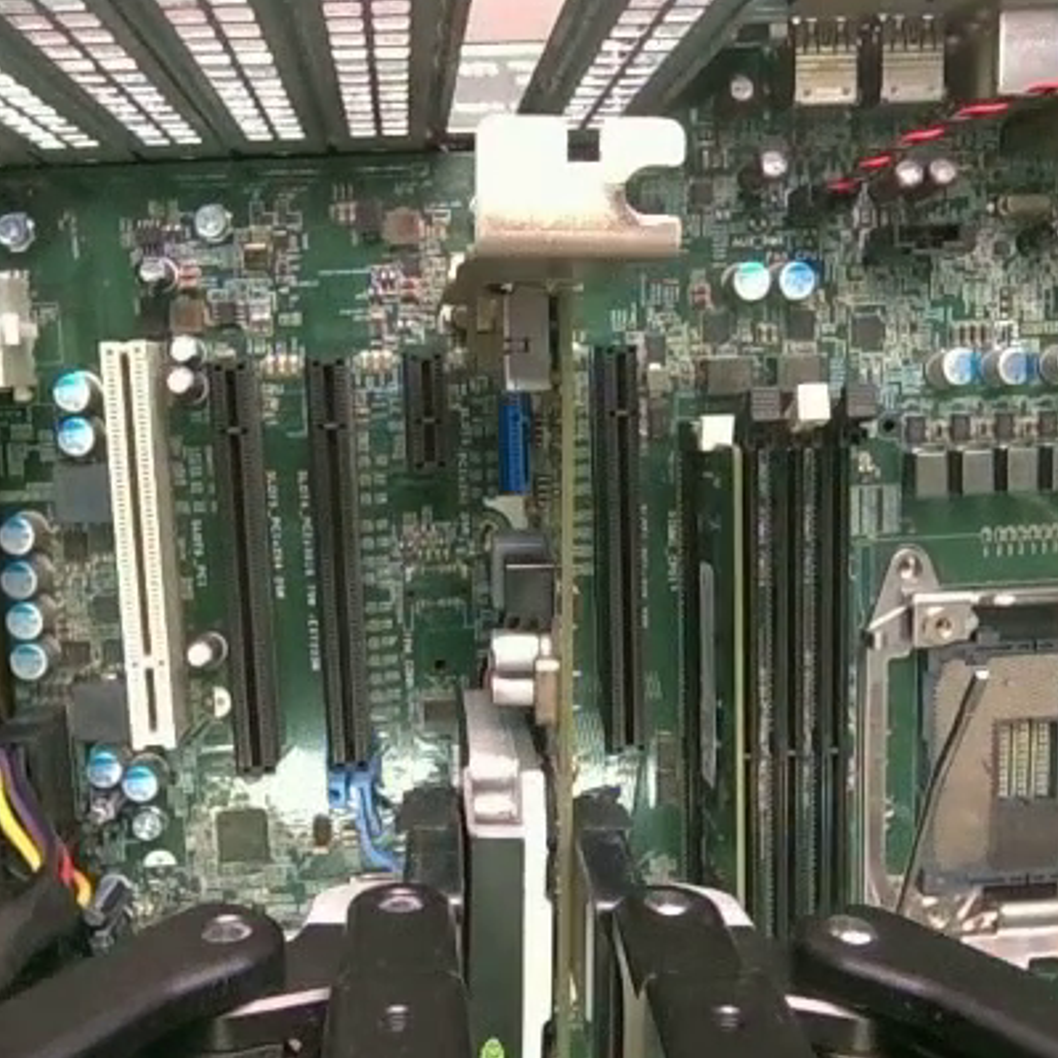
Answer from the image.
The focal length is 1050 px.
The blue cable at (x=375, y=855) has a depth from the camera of 0.223 metres.
